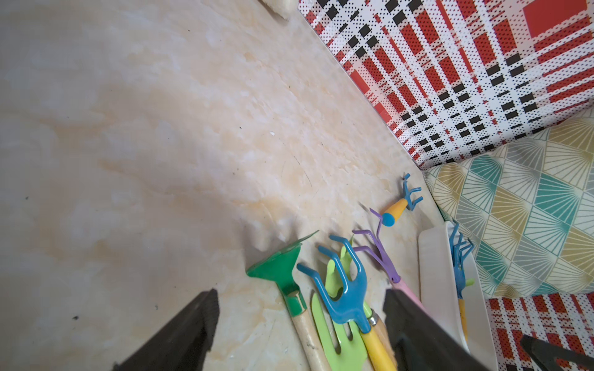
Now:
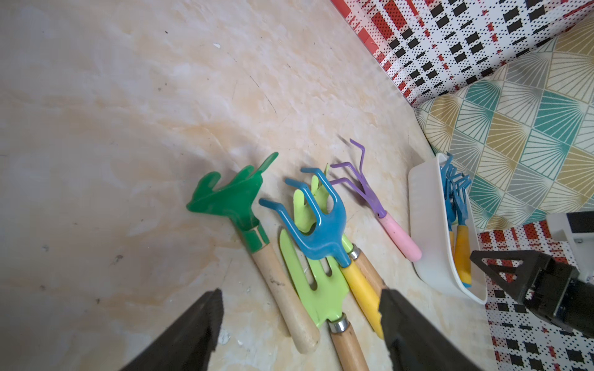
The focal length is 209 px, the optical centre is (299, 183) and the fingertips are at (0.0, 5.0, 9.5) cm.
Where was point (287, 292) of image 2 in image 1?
[319, 356]
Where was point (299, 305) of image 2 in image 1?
[327, 368]
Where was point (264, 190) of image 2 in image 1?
[301, 256]
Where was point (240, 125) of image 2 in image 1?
[285, 198]
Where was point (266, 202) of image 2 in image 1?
[303, 268]
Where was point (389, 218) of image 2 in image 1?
[403, 283]
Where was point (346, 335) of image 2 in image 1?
out of view
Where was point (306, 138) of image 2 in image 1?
[333, 206]
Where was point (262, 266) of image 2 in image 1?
[300, 330]
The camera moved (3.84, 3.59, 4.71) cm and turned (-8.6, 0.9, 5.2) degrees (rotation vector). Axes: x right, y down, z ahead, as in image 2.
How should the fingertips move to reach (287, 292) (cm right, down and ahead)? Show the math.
Same point in image 1: (319, 356)
Lens distortion: small
Corrected for the turn = (319, 356) rotated by (8.6, -0.9, -5.2) degrees = (327, 306)
Shift in x = 327 − 287 = 40 px
Pixels from centre = 327 − 299 = 28 px
Depth = (focal length × move right − pixels from centre × move ahead) ÷ shift = (209 × 3.84 − 28 × 4.71) ÷ 40 = (802.56 − 131.88) ÷ 40 = 670.68 ÷ 40 = 16.8 cm
Right of the camera ≈ -1.0 cm
Down from the camera ≈ 8.3 cm
From the fingertips = (right, down, depth) − fingertips = (-1.0, 8.3, 16.8) − (0.0, 5.0, 9.5) = (-1.0, 3.3, 7.3) cm
Is that point where the fingertips would close? no
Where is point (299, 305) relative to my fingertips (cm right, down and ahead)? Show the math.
Same point in image 1: (327, 368)
Lens distortion: small
Corrected for the turn = (327, 368) rotated by (8.6, -0.9, -5.2) degrees = (334, 315)
Shift in x = 334 − 299 = 35 px
Pixels from centre = 334 − 299 = 35 px
Depth = (focal length × move right − pixels from centre × move ahead) ÷ shift = (209 × 3.84 − 35 × 4.71) ÷ 35 = (802.56 − 164.85) ÷ 35 = 637.71 ÷ 35 = 18.2 cm
Right of the camera ≈ -0.1 cm
Down from the camera ≈ 10.0 cm
From the fingertips = (right, down, depth) − fingertips = (-0.1, 10.0, 18.2) − (0.0, 5.0, 9.5) = (-0.1, 5.0, 8.7) cm
Is that point where the fingertips would close? no
